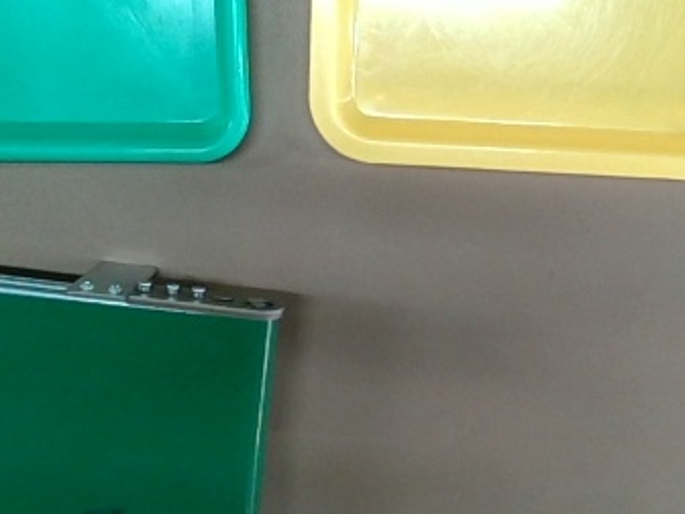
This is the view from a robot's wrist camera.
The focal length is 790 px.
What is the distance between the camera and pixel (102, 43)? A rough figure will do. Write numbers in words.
Four hundred seventy-one millimetres.
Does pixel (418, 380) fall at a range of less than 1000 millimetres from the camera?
Yes.
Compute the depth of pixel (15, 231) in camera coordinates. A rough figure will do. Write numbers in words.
Five hundred one millimetres.
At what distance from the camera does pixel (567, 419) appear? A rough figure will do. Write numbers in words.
Five hundred eleven millimetres.
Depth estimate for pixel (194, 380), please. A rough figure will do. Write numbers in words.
Four hundred forty-six millimetres.
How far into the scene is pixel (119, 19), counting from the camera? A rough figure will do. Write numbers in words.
Four hundred sixty-seven millimetres.
